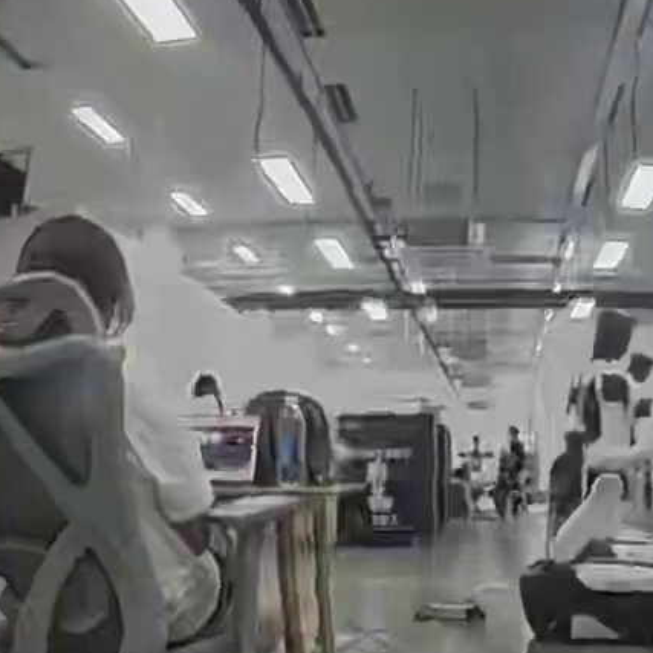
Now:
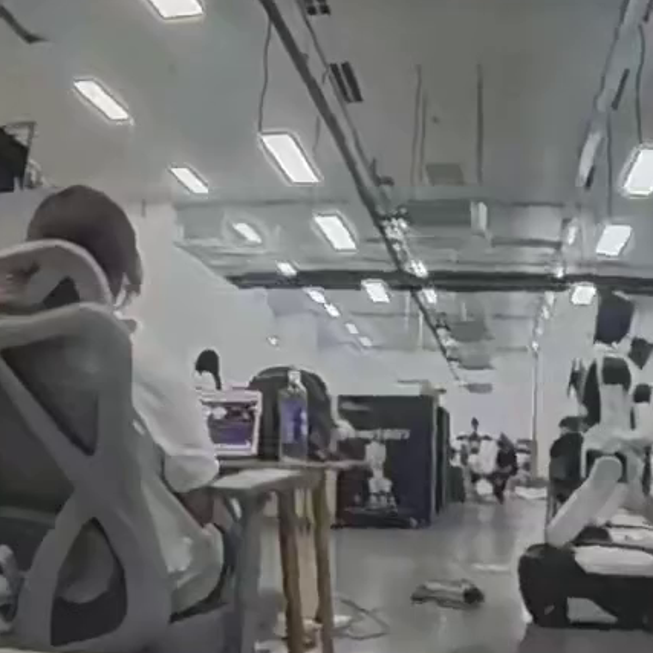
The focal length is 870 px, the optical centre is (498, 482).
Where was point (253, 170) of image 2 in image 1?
[250, 192]
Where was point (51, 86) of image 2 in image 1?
[47, 112]
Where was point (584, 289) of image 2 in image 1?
[583, 305]
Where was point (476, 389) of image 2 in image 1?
[477, 406]
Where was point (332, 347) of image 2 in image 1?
[332, 367]
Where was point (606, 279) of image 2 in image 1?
[605, 294]
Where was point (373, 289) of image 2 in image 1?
[372, 309]
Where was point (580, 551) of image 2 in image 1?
[582, 567]
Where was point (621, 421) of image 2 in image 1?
[622, 437]
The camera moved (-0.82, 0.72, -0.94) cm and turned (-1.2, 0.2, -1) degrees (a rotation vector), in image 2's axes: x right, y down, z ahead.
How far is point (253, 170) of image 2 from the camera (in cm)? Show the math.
In image 1: (250, 192)
Lens distortion: too large to triangulate
Estimated depth ≈ 791.4 cm
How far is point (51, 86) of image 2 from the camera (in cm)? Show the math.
In image 1: (47, 112)
Lens distortion: too large to triangulate
Estimated depth ≈ 662.7 cm
